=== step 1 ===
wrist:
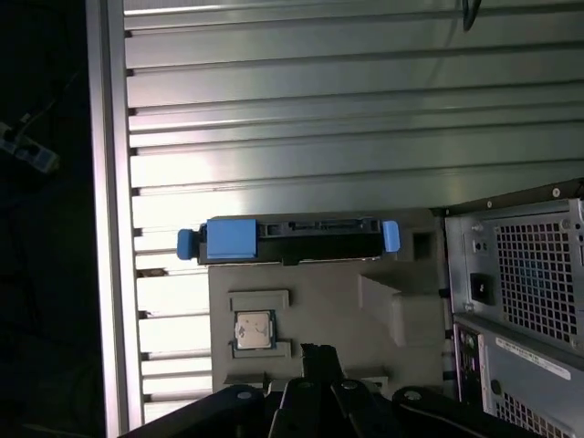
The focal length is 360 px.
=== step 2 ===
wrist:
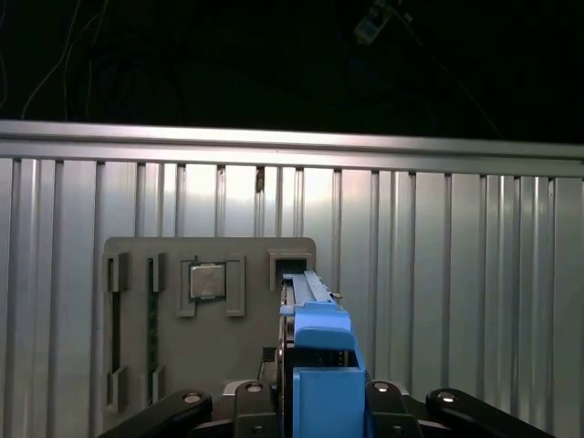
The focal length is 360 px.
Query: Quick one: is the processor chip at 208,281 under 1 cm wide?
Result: No.
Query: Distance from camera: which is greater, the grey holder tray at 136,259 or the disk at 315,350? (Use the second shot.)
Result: The grey holder tray.
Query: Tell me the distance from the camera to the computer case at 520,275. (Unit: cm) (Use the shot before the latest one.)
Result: 25.8 cm.
